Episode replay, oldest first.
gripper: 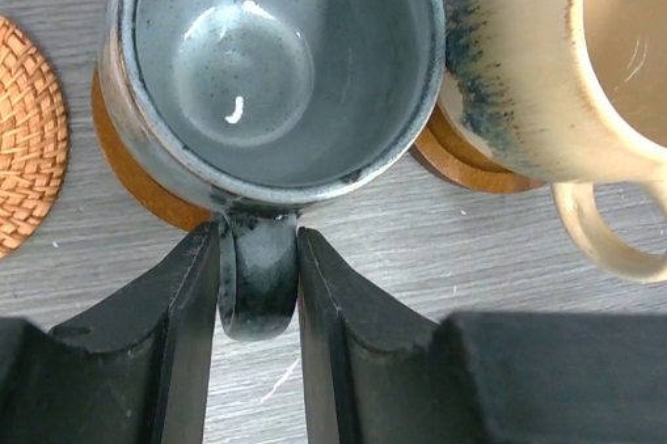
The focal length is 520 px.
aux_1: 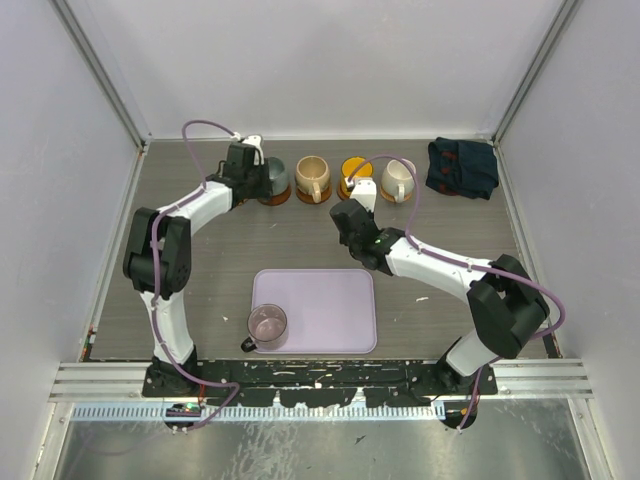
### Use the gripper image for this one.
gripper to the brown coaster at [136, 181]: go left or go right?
Left

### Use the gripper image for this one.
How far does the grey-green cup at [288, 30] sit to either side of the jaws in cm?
Right: 0.9 cm

